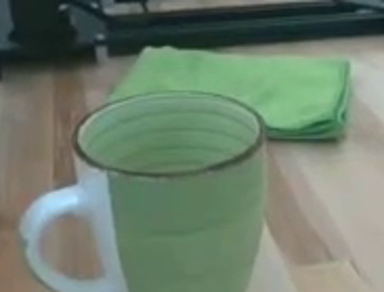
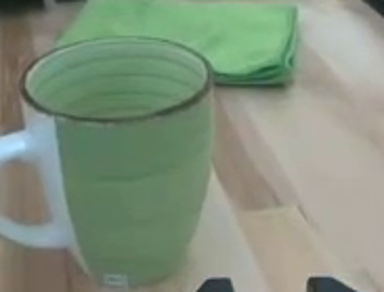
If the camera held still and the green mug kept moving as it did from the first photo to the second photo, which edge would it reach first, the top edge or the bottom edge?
The top edge.
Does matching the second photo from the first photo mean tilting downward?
Yes.
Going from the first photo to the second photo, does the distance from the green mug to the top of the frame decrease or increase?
Decrease.
